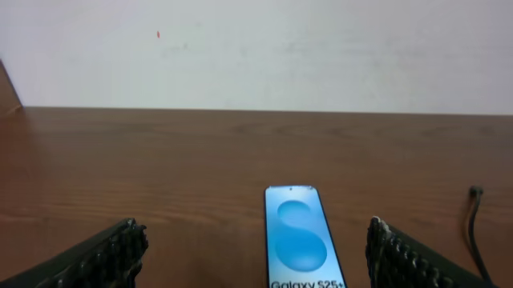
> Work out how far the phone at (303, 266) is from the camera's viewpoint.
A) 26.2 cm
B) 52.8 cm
A)
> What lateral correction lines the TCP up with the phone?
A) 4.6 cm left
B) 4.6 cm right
B)
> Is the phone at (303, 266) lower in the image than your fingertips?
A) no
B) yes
B)
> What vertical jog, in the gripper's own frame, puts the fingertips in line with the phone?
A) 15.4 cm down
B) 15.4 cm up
A)
